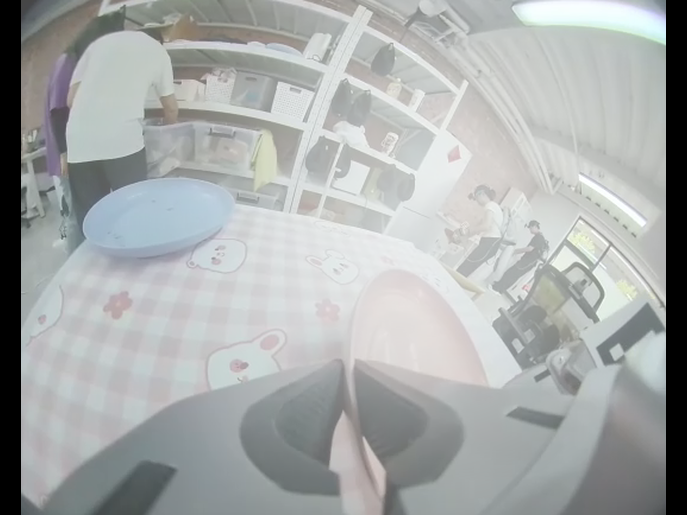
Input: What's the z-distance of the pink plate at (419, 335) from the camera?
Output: approximately 17.7 cm
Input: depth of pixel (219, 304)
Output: approximately 16.6 cm
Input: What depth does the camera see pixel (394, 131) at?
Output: approximately 174.5 cm
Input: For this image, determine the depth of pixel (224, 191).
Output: approximately 29.8 cm
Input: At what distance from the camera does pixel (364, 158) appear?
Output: approximately 151.7 cm
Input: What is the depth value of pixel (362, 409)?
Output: approximately 8.1 cm
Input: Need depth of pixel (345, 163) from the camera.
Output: approximately 125.8 cm
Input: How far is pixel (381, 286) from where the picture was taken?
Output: approximately 17.3 cm
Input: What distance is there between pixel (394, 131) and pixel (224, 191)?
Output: approximately 208.3 cm
